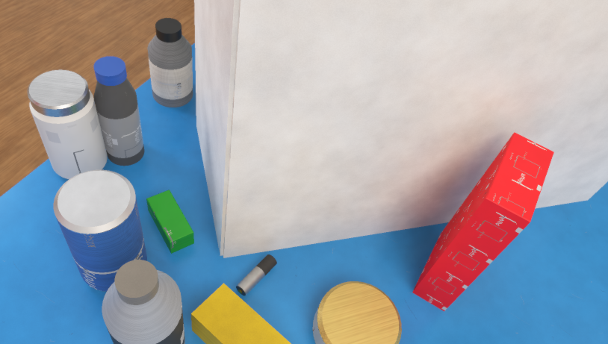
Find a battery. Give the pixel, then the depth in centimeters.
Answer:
[256,274], 52.8 centimeters

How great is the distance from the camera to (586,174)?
61.7cm

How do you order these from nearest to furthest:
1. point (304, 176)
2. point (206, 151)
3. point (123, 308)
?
1. point (123, 308)
2. point (304, 176)
3. point (206, 151)

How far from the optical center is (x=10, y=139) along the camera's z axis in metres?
1.513

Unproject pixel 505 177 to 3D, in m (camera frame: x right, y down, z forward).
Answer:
(0.171, 0.005, 0.429)

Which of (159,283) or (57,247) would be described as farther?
(57,247)

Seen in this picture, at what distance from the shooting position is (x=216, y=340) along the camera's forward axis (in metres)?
0.460

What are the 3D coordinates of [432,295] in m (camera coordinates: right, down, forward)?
(0.138, 0.132, 0.541)

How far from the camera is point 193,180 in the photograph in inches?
23.78

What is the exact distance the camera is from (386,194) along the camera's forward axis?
20.80 inches

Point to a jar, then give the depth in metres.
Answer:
(67, 122), 0.501 metres

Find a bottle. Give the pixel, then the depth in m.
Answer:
[118, 112], 0.531 m

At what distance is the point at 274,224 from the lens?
51.9 cm

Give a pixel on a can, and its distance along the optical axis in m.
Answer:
(100, 224), 0.416 m

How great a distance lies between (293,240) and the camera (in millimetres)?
559

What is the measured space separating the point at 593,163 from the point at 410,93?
324mm

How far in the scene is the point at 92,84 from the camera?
1697 mm

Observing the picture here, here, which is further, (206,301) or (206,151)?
(206,151)

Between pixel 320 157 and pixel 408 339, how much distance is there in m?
0.226

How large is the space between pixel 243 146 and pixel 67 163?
0.254 metres

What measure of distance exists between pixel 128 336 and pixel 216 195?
0.175 metres
